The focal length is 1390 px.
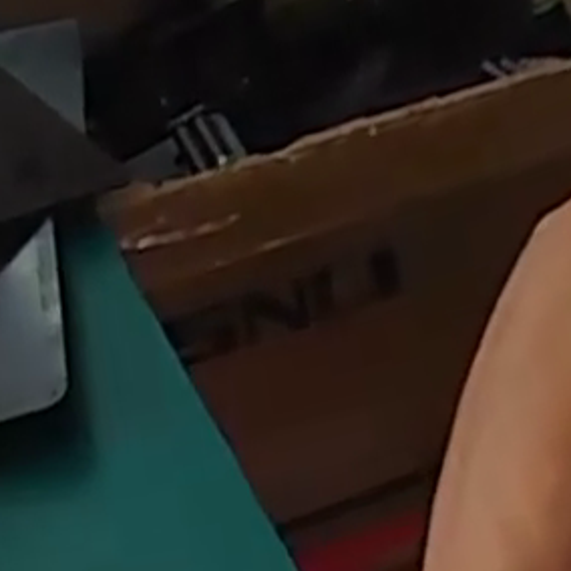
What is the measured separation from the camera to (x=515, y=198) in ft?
2.092

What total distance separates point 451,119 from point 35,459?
0.278m

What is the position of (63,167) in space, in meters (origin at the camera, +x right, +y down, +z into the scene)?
(-0.079, -0.042, 0.500)

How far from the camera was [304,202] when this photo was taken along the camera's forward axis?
0.596 metres

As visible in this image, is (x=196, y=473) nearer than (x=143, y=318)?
Yes

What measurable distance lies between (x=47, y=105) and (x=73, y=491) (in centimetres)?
18.5

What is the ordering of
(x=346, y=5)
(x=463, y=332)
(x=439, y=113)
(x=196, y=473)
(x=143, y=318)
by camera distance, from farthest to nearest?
(x=346, y=5), (x=463, y=332), (x=439, y=113), (x=143, y=318), (x=196, y=473)

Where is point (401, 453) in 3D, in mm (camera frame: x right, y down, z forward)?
(59, 86, 707)

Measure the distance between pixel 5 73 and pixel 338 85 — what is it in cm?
38.8

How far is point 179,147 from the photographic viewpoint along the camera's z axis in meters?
0.816

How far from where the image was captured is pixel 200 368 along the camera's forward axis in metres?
0.631

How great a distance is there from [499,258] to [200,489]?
11.69 inches

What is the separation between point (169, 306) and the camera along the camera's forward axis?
605mm

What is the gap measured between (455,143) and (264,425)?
165 mm

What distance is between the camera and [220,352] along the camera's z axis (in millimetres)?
629

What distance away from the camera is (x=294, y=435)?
0.676 m

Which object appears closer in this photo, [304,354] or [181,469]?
[181,469]

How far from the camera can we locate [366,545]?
741 mm

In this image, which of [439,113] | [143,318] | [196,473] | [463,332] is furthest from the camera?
[463,332]

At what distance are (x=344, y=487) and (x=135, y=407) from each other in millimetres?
309

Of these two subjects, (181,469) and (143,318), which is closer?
(181,469)

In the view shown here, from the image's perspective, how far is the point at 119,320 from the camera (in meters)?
0.458

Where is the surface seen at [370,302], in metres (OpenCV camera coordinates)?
(0.040, 0.008, 0.644)
